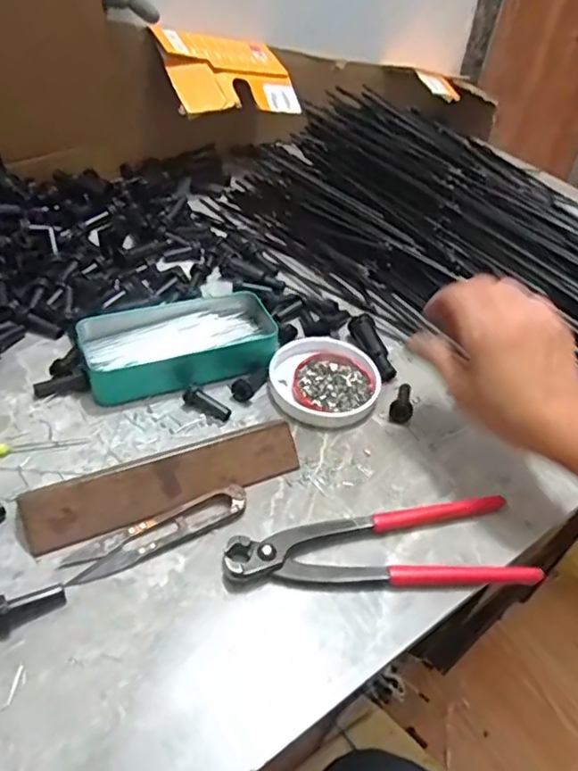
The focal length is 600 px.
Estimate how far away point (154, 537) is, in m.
0.376
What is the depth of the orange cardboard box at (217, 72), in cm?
67.9
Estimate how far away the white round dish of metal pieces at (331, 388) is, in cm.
49.2
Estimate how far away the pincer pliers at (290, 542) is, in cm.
38.0
